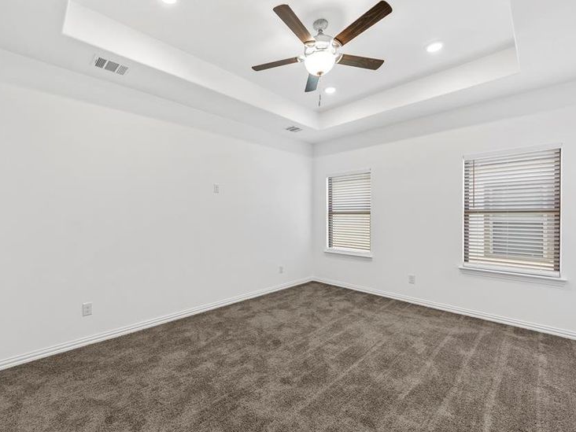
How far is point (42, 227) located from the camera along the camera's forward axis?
252 centimetres

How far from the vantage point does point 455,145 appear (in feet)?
12.9

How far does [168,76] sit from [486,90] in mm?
3526

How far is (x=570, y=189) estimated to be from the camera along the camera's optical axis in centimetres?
319

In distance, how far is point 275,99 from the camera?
398 cm

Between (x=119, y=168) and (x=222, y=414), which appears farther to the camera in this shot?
(x=119, y=168)

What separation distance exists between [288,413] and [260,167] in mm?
3457

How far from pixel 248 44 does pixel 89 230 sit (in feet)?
8.13

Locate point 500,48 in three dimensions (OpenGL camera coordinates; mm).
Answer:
(2148, 1708, -3021)

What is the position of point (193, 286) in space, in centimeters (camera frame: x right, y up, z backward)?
(-125, -91, -369)

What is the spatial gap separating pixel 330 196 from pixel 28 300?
14.9 ft

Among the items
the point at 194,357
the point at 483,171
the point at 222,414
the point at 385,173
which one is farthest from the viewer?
the point at 385,173

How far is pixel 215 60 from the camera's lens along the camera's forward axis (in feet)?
10.1

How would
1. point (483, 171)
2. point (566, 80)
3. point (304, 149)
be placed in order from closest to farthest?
point (566, 80)
point (483, 171)
point (304, 149)

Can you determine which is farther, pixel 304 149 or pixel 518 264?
pixel 304 149

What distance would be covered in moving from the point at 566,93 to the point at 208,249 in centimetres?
446

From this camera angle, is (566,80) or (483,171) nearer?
(566,80)

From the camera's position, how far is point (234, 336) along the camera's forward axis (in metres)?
3.05

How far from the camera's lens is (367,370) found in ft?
8.05

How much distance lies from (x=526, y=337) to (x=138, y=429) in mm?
3695

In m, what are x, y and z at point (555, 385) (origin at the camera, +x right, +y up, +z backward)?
(2.02, -1.28, -2.33)

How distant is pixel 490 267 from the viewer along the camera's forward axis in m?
3.69

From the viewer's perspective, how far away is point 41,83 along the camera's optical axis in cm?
249
